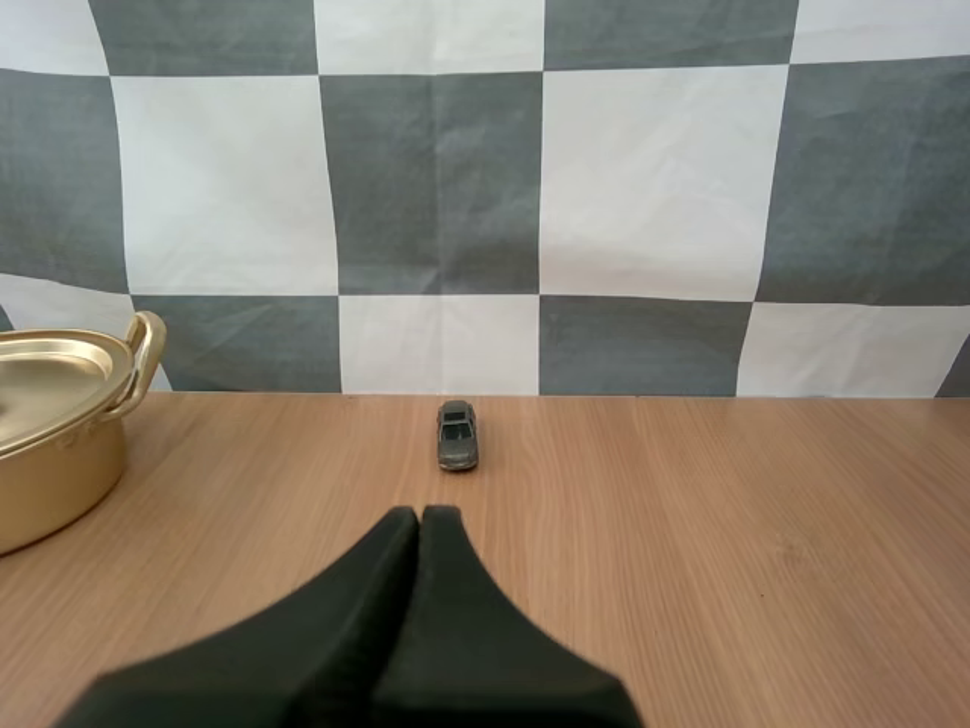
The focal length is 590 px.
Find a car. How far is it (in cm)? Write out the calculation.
Location: (456, 437)
Edge pixels: (437, 436), (476, 436)
Span in pixels = 476 - 437 = 39 px
Actual span ≈ 2.5 cm
Depth = focal length * actual span / span in pixels = 590 * 2.5 / 39 = 37.8 cm
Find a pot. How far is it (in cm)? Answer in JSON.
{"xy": [61, 431], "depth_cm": 30.7}
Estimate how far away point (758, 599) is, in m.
0.288
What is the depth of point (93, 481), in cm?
33.7
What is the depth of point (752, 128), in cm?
38.6
